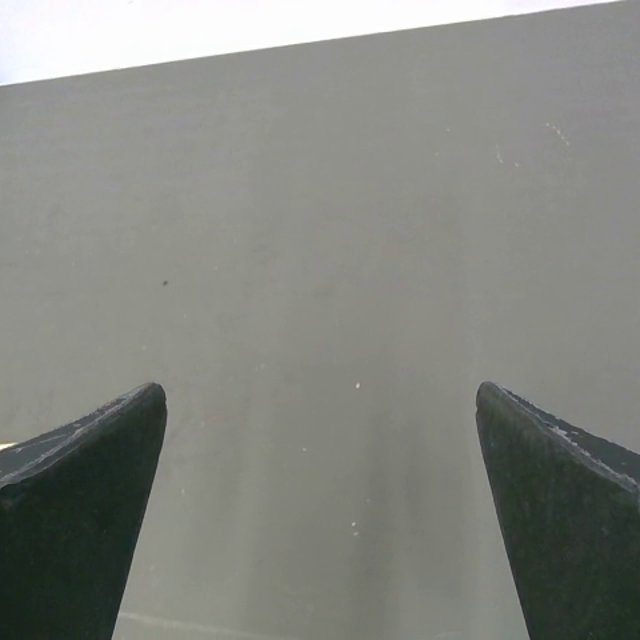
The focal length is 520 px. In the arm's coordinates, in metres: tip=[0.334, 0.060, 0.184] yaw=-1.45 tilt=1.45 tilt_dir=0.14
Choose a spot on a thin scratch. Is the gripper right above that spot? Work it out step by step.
Thin scratch: at (166, 620)
Spot straight below the gripper: (387, 525)
Gap right in the image ≈ -0.125 m
Gap up in the image ≈ -0.045 m
Image right, in the arm's axes = (cos(yaw), sin(yaw)) = (cos(-1.45), sin(-1.45)) = (0.121, -0.993)
Image up, in the arm's axes = (-sin(yaw), cos(yaw)) = (0.993, 0.121)
Move = gap right * image right + gap up * image up = -0.125 * (0.121, -0.993) + (-0.045) * (0.993, 0.121) = (-0.060, 0.119) m
Target = tip + move = (0.334, 0.060) + (-0.060, 0.119) = (0.274, 0.179) m
Length of the move = sqrt((-0.060)^2 + 0.119^2) = 0.133 m
Lined up (within 0.02 m)? 0.133 >= 0.02, so no
